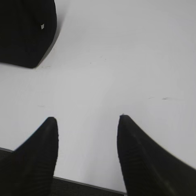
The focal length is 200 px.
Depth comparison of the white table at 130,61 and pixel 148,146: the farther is the white table at 130,61.
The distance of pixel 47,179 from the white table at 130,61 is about 36.5 centimeters.
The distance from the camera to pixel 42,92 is 38.5 centimeters.
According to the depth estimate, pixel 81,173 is 29.5 centimeters from the camera.
